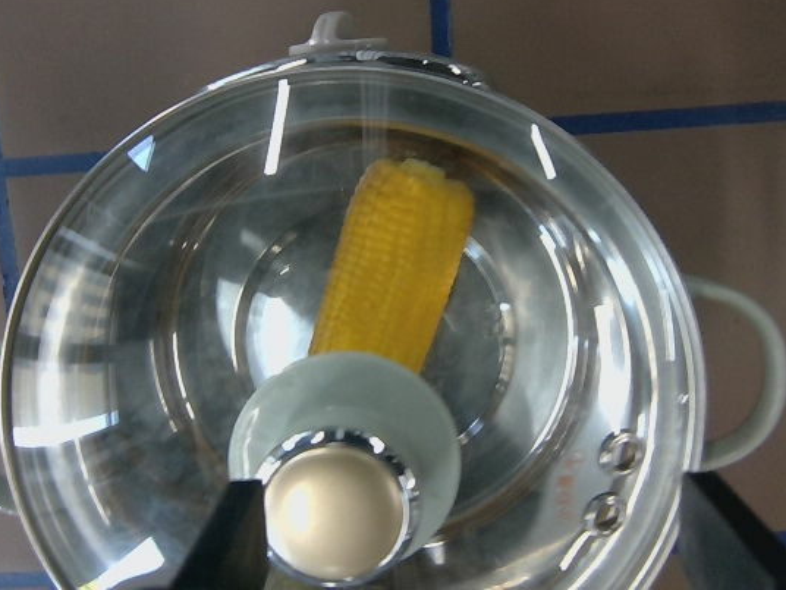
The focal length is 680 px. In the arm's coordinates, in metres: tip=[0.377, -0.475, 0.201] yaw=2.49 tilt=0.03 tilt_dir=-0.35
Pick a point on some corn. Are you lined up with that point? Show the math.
Corn: at (408, 219)
Going straight down, the gripper lands at: (462, 421)
Error right in the image ≈ -0.018 m
Error up in the image ≈ 0.055 m
Image right, in the arm's axes = (cos(yaw), sin(yaw)) = (cos(2.49), sin(2.49)) = (-0.795, 0.606)
Image up, in the arm's axes = (-sin(yaw), cos(yaw)) = (-0.606, -0.795)
Move = error right × image right + error up × image up = -0.018 × (-0.795, 0.606) + 0.055 × (-0.606, -0.795) = (-0.019, -0.055) m
New position = tip + move = (0.377, -0.475) + (-0.019, -0.055) = (0.358, -0.530) m
Distance to move = √((-0.019)² + (-0.055)²) = 0.058 m
Lined up (within 0.02 m)? 0.058 ≥ 0.02, so no
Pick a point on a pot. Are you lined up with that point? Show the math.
Pot: at (173, 282)
Going straight down, the gripper lands at: (462, 421)
Error right in the image ≈ -0.117 m
Error up in the image ≈ 0.029 m
Image right, in the arm's axes = (cos(yaw), sin(yaw)) = (cos(2.49), sin(2.49)) = (-0.795, 0.606)
Image up, in the arm's axes = (-sin(yaw), cos(yaw)) = (-0.606, -0.795)
Move = error right × image right + error up × image up = -0.117 × (-0.795, 0.606) + 0.029 × (-0.606, -0.795) = (0.075, -0.094) m
New position = tip + move = (0.377, -0.475) + (0.075, -0.094) = (0.452, -0.569) m
Distance to move = √(0.075² + (-0.094)²) = 0.120 m
Lined up (within 0.02 m)? 0.120 ≥ 0.02, so no
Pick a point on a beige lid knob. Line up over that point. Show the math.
Beige lid knob: at (333, 501)
Going straight down, the gripper lands at: (462, 421)
Error right in the image ≈ -0.033 m
Error up in the image ≈ -0.008 m
Image right, in the arm's axes = (cos(yaw), sin(yaw)) = (cos(2.49), sin(2.49)) = (-0.795, 0.606)
Image up, in the arm's axes = (-sin(yaw), cos(yaw)) = (-0.606, -0.795)
Move = error right × image right + error up × image up = -0.033 × (-0.795, 0.606) + (-0.008) × (-0.606, -0.795) = (0.031, -0.014) m
New position = tip + move = (0.377, -0.475) + (0.031, -0.014) = (0.408, -0.489) m
Distance to move = √(0.031² + (-0.014)²) = 0.034 m
Already lined up (within 0.02 m)? 0.034 ≥ 0.02, so no
